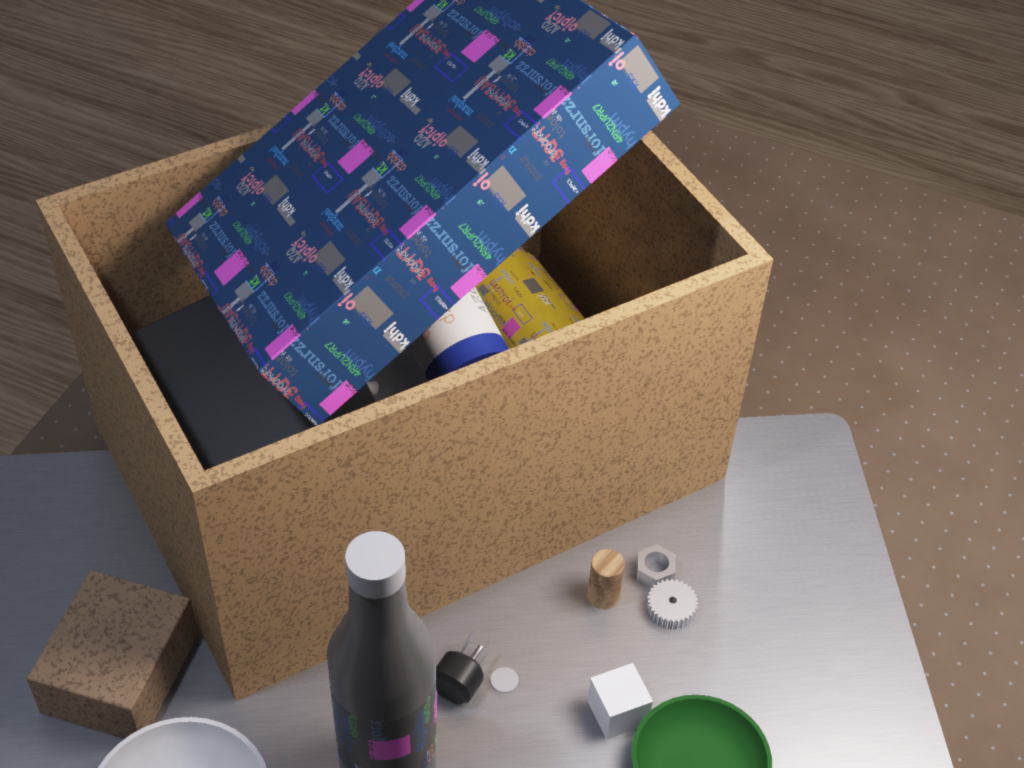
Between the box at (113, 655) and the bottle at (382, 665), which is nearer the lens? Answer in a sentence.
The bottle is closest.

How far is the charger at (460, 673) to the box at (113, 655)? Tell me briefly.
About 215 mm.

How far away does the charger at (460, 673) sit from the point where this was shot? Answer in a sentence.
Its depth is about 973 mm.

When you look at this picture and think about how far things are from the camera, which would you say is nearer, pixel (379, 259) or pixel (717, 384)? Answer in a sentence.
I'd say pixel (379, 259).

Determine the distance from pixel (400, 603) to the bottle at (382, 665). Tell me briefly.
Estimated: 43 mm.

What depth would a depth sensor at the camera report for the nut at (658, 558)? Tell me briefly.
Roughly 1062 mm.

